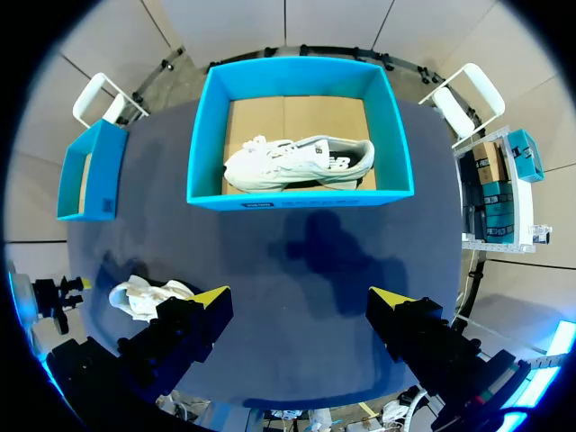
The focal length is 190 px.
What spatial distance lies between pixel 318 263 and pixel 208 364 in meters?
0.442

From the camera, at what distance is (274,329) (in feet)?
1.290

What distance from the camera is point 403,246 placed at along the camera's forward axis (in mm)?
413

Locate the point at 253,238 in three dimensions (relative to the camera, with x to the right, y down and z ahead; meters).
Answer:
(-0.102, 0.038, 0.401)

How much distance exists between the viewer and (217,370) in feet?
1.245

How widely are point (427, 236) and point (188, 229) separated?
1.975ft

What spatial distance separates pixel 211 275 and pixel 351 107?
542 mm

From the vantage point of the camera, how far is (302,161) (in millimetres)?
299

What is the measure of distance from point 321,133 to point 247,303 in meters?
0.432

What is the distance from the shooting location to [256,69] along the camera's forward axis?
30.3 cm

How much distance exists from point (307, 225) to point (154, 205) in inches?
16.00

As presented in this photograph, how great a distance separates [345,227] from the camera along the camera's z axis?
409 mm

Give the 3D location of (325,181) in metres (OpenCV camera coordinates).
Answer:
(0.049, -0.078, 0.363)

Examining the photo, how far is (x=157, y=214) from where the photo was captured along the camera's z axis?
39.3 cm

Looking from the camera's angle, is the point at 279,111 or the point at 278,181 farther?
the point at 279,111

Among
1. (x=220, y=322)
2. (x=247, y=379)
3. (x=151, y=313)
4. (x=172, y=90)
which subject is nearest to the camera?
(x=220, y=322)

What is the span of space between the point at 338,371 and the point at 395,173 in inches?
20.23

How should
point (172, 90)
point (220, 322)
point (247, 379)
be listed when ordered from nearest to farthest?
1. point (220, 322)
2. point (247, 379)
3. point (172, 90)

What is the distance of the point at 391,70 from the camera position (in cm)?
127.5

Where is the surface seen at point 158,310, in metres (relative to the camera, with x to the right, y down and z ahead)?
(-0.065, 0.041, 0.062)

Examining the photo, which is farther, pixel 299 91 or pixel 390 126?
pixel 299 91

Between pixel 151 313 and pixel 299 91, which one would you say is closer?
pixel 151 313

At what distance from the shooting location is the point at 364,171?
1.062ft
